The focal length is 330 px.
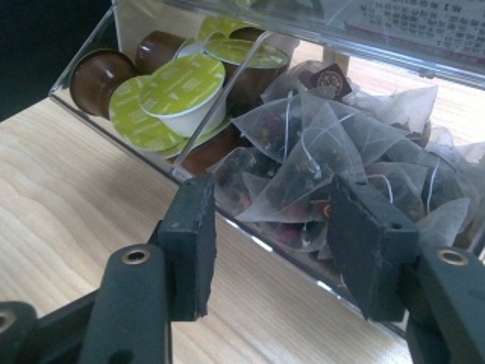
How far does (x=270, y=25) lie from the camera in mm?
154

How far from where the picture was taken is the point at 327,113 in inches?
6.59

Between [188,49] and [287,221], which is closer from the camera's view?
[287,221]

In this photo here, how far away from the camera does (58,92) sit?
0.747 feet

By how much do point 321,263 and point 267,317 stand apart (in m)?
0.062

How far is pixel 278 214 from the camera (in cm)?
15.6

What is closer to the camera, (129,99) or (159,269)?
(159,269)

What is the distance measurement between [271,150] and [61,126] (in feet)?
0.841

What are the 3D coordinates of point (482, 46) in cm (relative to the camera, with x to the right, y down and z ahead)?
(7.4, -4.2, 10.0)

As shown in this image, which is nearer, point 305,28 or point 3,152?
point 305,28

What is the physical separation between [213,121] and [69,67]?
124 millimetres

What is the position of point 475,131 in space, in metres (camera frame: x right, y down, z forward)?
(0.199, -0.043, 0.279)

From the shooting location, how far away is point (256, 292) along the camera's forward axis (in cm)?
20.1

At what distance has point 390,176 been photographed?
14.6cm

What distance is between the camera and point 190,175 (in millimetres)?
178

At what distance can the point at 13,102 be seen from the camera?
0.956 metres

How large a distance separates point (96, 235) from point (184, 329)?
10.0cm

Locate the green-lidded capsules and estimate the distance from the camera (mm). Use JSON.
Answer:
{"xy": [167, 94], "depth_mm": 189}
